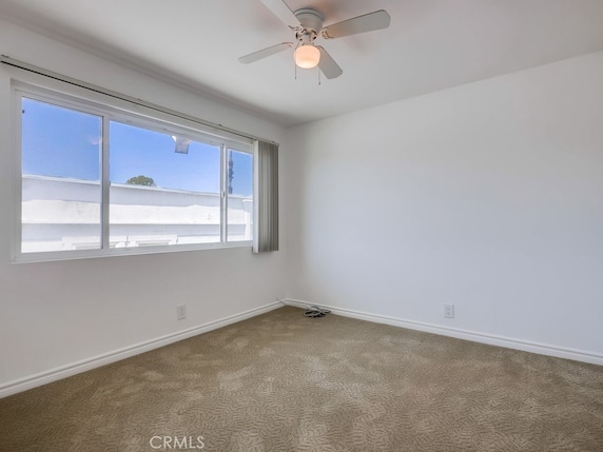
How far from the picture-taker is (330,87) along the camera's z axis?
9.69ft

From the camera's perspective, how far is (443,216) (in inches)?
118

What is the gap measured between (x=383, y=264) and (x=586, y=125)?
2.07m

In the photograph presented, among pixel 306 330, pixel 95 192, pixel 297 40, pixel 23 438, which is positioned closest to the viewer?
pixel 23 438

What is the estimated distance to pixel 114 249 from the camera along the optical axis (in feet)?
8.56

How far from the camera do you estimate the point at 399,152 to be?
327 centimetres

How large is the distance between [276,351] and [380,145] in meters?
2.36

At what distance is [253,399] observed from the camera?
1952mm

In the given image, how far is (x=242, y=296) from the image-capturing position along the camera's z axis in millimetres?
3614

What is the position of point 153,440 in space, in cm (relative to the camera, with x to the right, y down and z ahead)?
(-75, 110, 161)

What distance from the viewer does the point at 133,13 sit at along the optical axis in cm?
198

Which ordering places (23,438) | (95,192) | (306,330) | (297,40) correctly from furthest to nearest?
(306,330)
(95,192)
(297,40)
(23,438)

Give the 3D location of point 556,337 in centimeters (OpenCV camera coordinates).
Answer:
(209, 91, 246)

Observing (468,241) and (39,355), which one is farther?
(468,241)

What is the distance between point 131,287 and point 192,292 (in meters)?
0.59

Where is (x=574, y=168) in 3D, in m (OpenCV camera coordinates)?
(2.17, -0.46, 2.39)

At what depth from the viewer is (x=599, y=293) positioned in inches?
91.0

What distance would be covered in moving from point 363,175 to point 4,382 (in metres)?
3.38

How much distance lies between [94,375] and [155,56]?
8.00 ft

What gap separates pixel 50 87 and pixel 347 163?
2.72 m

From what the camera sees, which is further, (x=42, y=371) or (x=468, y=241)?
(x=468, y=241)

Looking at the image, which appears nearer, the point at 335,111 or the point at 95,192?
the point at 95,192

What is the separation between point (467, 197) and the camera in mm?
2869
